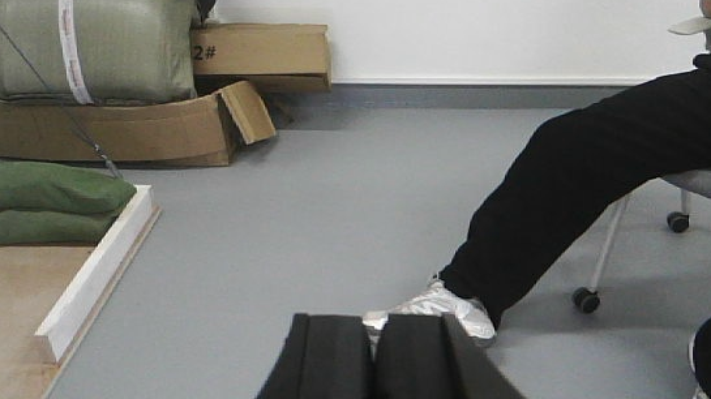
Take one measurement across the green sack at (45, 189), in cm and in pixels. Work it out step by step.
Real size ≈ 12.4 cm
Edges: (45, 209), (46, 164)
Size in the image = sqrt((46 - 45)^2 + (209 - 164)^2) = 45 px
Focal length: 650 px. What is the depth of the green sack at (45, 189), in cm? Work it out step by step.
Depth = focal length * real size / size in the image = 650 * 12.4 / 45 = 179.1 cm
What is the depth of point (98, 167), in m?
2.19
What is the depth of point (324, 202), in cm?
197.8
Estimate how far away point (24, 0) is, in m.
1.98
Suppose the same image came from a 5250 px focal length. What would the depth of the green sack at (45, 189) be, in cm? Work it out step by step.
Depth = focal length * real size / size in the image = 5250 * 12.4 / 45 = 1446.7 cm
